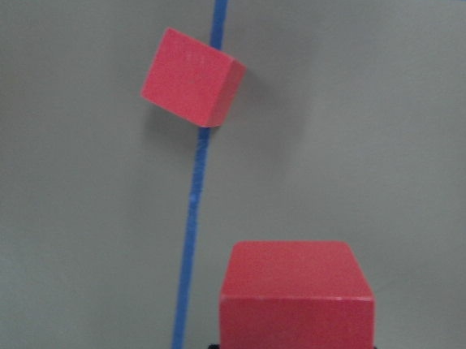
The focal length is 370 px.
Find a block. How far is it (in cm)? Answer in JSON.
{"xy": [193, 79], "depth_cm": 24.8}
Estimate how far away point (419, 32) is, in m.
0.275
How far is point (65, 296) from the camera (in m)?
0.339
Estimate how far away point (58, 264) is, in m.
0.335
